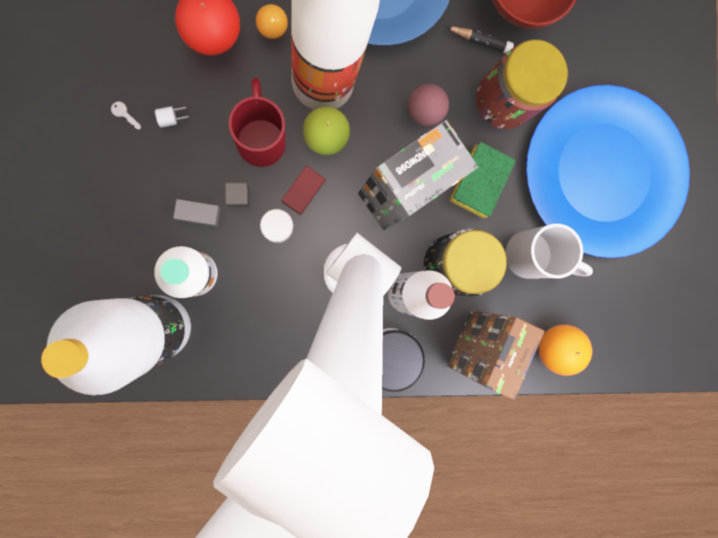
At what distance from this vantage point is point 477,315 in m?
0.761

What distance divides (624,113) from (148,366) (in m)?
0.745

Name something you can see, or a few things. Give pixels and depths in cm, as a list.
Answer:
- mug (258, 129): 76.3 cm
- cube (237, 195): 73.3 cm
- ball (428, 104): 74.1 cm
- key (122, 112): 74.2 cm

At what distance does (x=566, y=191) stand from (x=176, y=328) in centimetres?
58.1

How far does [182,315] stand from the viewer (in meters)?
0.715

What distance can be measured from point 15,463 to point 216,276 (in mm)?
1170

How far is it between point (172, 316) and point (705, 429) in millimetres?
1772

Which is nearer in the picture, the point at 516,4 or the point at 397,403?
the point at 516,4

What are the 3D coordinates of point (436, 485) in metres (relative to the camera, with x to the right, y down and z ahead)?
(0.231, 0.645, 1.635)

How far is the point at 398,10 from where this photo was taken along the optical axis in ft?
2.599

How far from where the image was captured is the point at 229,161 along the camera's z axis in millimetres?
762

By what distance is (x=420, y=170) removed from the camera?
61.3cm

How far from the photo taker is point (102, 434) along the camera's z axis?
1.525 meters

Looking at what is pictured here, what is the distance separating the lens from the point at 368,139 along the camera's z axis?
2.579 ft

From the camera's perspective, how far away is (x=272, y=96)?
0.771 metres

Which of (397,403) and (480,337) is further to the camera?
(397,403)

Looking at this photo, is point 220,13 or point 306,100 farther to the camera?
point 306,100

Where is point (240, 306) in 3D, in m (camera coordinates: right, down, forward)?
(-0.164, 0.051, 0.758)
